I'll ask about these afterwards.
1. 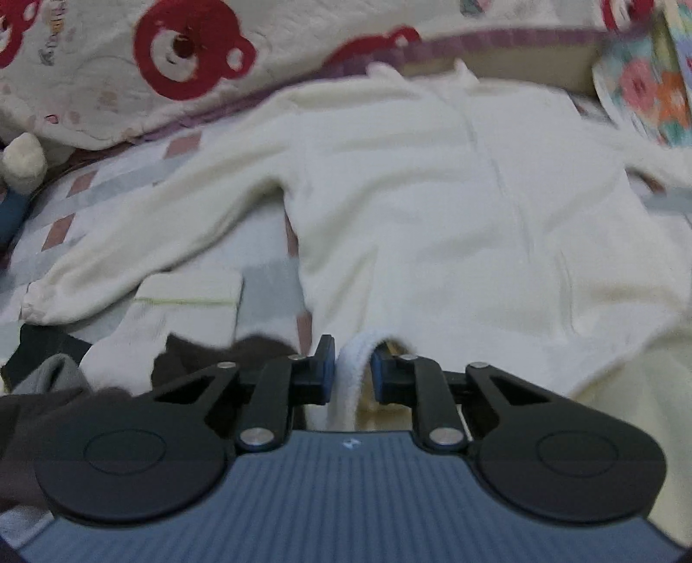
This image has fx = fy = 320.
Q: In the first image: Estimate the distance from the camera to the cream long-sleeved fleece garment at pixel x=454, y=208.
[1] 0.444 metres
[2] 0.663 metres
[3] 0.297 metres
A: 3
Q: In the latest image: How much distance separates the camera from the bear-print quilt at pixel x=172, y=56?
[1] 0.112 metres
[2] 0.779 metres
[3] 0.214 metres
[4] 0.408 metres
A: 4
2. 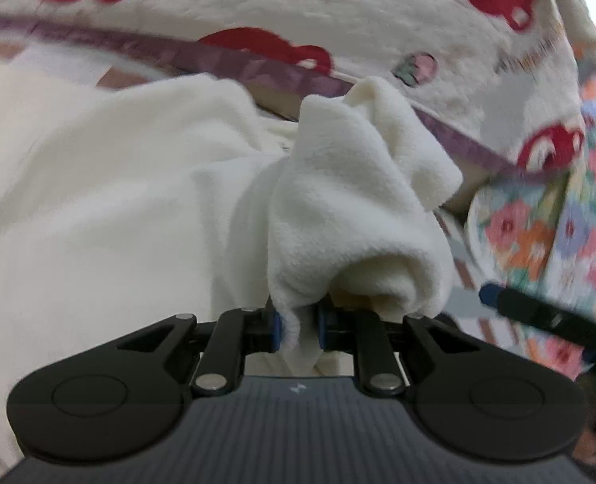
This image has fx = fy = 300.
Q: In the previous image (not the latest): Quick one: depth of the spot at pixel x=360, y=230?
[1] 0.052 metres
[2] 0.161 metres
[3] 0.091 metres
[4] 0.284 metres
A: 4
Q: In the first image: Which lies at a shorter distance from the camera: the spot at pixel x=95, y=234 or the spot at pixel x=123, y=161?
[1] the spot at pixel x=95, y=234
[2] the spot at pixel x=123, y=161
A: 1
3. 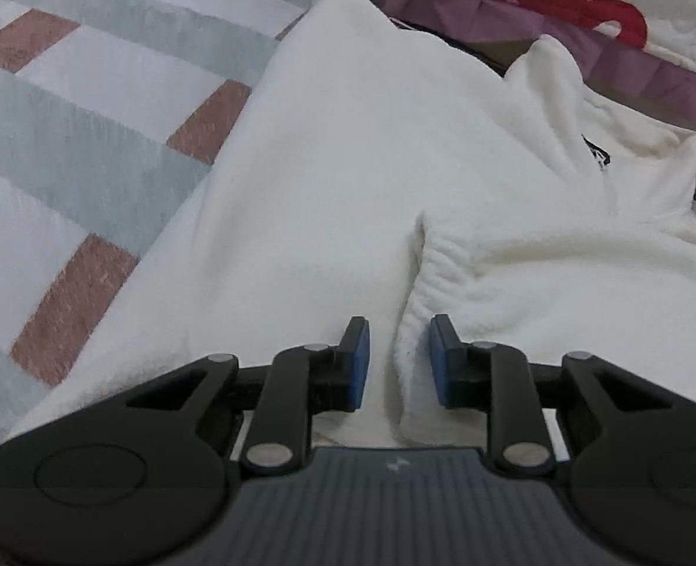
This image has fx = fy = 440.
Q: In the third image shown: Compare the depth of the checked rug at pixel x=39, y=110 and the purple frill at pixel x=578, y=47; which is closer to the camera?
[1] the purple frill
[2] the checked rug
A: 2
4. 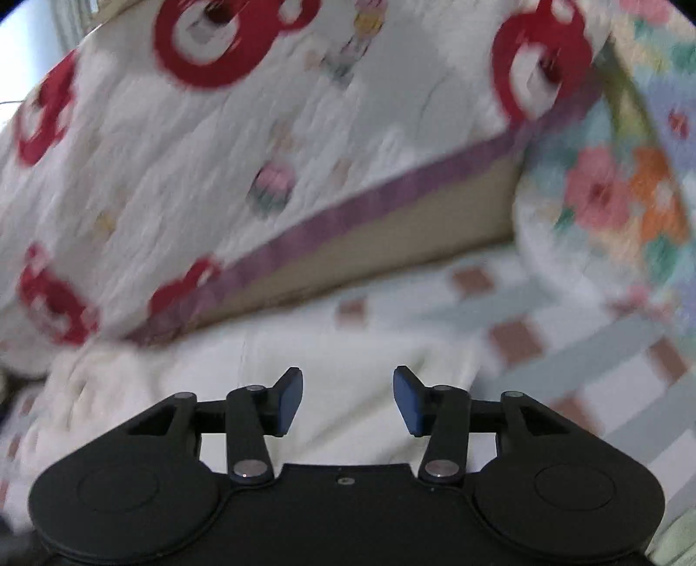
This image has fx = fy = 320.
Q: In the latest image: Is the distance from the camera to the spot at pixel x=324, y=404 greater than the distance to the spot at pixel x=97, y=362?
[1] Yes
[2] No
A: 2
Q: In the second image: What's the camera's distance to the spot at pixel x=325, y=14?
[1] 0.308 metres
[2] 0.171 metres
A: 1
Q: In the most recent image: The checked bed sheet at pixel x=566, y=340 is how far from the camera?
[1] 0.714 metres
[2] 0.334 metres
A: 2
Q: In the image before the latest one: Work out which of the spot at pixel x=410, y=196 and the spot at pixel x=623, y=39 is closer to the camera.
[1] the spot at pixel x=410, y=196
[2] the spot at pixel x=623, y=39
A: 1
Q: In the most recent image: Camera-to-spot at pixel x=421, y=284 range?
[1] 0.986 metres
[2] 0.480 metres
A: 2
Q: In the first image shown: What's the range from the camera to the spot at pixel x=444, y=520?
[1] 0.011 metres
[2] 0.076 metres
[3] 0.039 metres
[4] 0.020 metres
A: 3
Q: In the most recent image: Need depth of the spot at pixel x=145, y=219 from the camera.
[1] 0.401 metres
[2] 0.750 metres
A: 1
